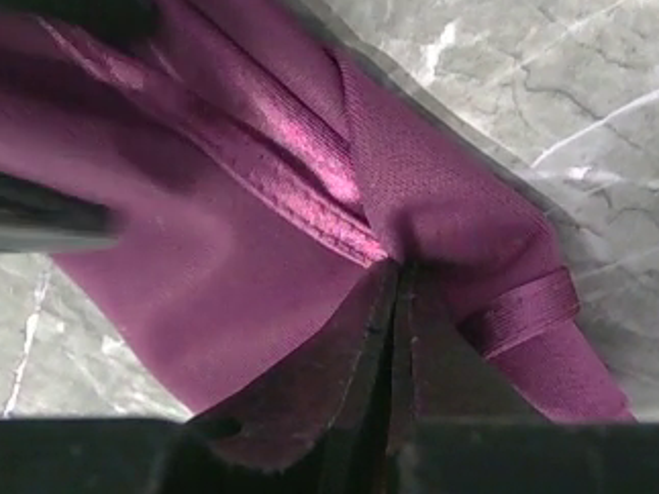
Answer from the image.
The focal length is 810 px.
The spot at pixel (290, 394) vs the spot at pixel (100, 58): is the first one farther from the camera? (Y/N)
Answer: N
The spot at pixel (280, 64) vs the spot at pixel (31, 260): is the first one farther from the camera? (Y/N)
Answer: N
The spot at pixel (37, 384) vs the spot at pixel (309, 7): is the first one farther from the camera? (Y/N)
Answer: Y
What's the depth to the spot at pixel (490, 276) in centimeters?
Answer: Approximately 13.8cm
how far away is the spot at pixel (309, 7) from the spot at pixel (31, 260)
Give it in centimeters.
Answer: Approximately 11.9cm
